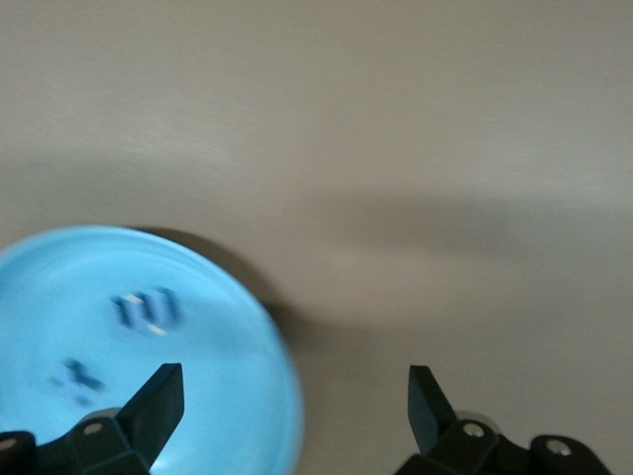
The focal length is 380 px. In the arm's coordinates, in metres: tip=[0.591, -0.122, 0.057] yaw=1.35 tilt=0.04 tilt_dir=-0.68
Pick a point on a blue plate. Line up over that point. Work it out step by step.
Blue plate: pixel (62, 276)
Going straight down, the gripper lands at: (304, 334)
Offset right in the image ≈ -0.136 m
Offset up in the image ≈ 0.039 m
Image right, in the arm's axes = (cos(yaw), sin(yaw)) = (cos(1.35), sin(1.35)) = (0.219, 0.976)
Image up, in the arm's axes = (-sin(yaw), cos(yaw)) = (-0.976, 0.219)
Move = offset right × image right + offset up × image up = -0.136 × (0.219, 0.976) + 0.039 × (-0.976, 0.219) = (-0.068, -0.124) m
Goal = tip + move = (0.591, -0.122) + (-0.068, -0.124) = (0.523, -0.246) m
Distance to move = √((-0.068)² + (-0.124)²) = 0.141 m
Already lined up (within 0.02 m)? 0.141 ≥ 0.02, so no
